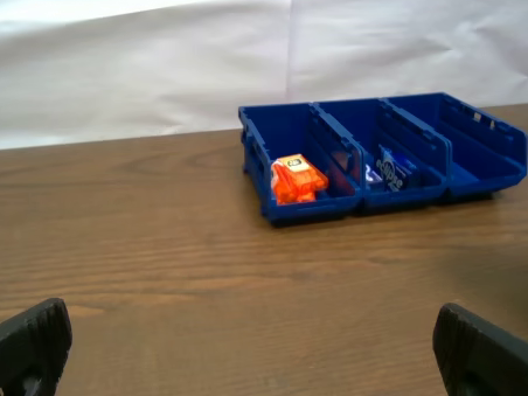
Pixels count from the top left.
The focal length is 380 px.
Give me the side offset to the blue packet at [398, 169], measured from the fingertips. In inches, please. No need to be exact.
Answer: Right: 6 inches
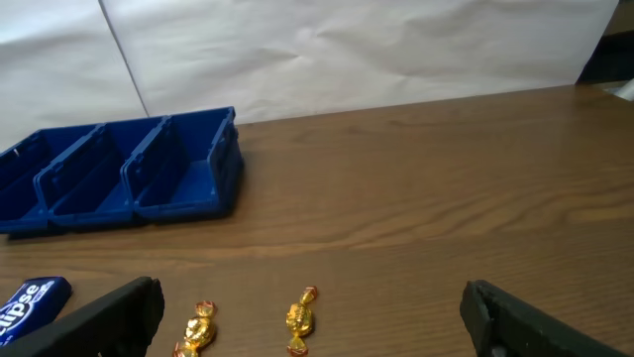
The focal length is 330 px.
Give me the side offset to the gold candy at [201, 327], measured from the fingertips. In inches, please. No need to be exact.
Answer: Left: 4 inches
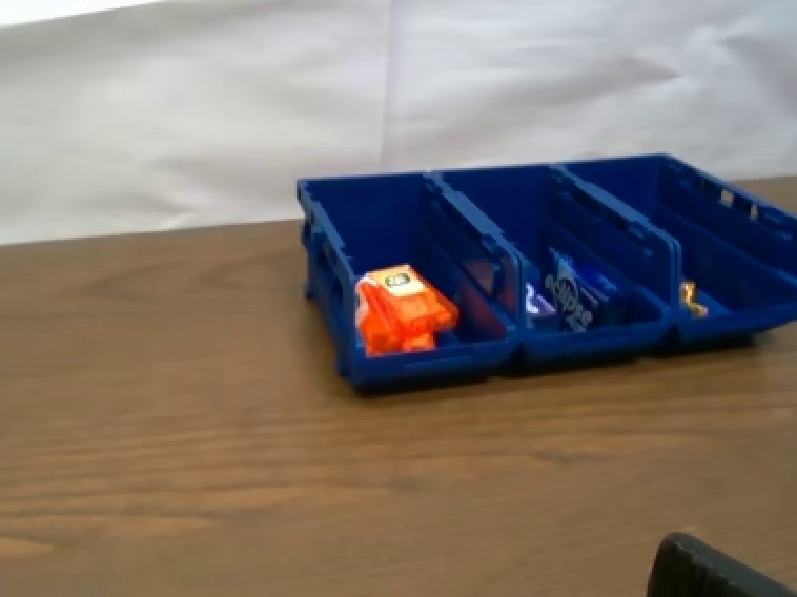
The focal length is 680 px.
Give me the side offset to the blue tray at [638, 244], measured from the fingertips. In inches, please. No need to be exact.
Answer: Right: 7 inches
